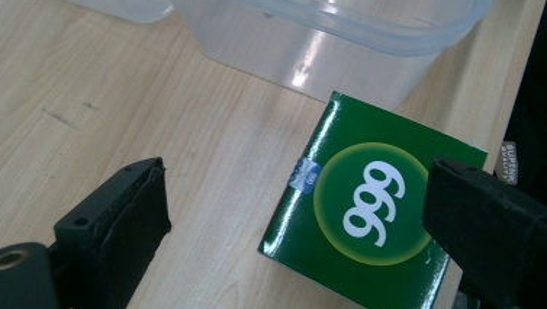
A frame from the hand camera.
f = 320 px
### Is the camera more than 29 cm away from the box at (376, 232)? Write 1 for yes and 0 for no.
0

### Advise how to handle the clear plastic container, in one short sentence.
Grip it gently by the rim or sides so that the thin plastic doesn't bend or crack.

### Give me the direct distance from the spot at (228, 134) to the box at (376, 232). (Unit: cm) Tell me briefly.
Best guess: 13.7 cm.

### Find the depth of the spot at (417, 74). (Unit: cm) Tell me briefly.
Maybe 18.2 cm.

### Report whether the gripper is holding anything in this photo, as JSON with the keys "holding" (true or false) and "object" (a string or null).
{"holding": false, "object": null}

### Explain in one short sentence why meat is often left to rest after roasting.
Resting lets the juices redistribute, so the meat stays moist when it's cut.

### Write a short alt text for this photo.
Green box and clear plastic container on a wooden surface

